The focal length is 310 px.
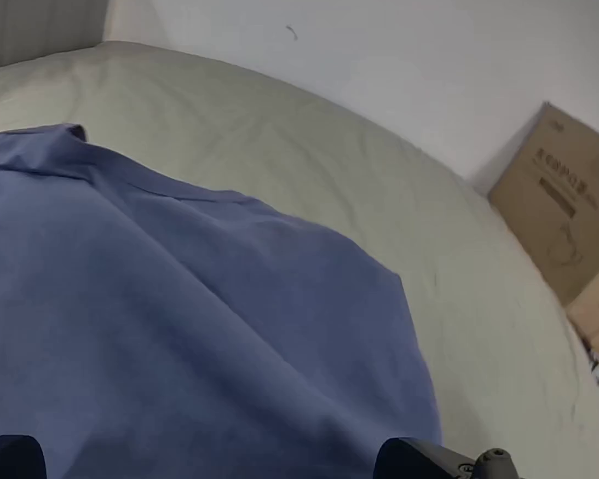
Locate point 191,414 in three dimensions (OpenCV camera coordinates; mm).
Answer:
(-40, 69, 104)

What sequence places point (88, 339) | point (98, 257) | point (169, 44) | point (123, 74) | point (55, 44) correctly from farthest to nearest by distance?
point (169, 44)
point (55, 44)
point (123, 74)
point (98, 257)
point (88, 339)

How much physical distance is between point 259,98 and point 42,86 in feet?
1.288

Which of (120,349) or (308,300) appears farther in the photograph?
(308,300)

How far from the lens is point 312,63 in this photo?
919 mm

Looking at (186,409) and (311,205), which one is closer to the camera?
(186,409)

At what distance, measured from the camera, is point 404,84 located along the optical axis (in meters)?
0.954

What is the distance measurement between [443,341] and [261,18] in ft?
3.241

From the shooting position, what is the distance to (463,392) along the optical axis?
21.4 centimetres

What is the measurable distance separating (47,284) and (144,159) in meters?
0.163

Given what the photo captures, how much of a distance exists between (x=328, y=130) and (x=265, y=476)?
1.919ft

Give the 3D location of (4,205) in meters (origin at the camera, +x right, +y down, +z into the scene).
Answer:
(-0.184, -0.032, 0.137)

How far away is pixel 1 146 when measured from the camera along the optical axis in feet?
0.550

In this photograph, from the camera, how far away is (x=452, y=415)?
18.9cm

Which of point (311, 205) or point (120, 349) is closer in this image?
point (120, 349)

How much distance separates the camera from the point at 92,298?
0.410 feet

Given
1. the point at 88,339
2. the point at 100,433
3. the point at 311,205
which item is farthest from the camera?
the point at 311,205

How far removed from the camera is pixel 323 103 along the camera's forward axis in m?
0.858

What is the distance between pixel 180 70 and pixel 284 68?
0.428 m

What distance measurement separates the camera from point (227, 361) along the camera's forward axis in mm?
127

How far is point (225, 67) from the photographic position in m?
0.796

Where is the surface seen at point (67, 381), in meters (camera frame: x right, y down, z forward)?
(-0.093, 0.057, 0.093)

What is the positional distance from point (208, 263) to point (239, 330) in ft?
0.155
